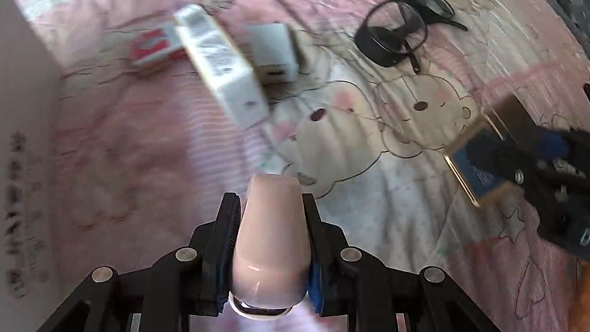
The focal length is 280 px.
Operator: width of the white box at <226, 71>? Use cm. Number only.
Robot: 2.5
